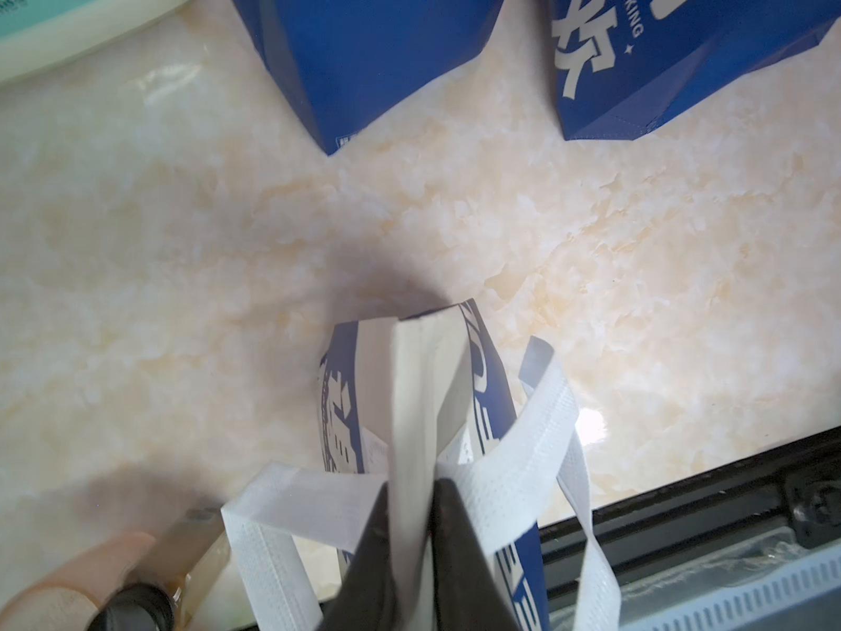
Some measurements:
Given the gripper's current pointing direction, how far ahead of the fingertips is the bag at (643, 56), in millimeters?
Approx. 247 millimeters
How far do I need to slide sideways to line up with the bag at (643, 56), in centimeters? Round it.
Right: 17 centimeters
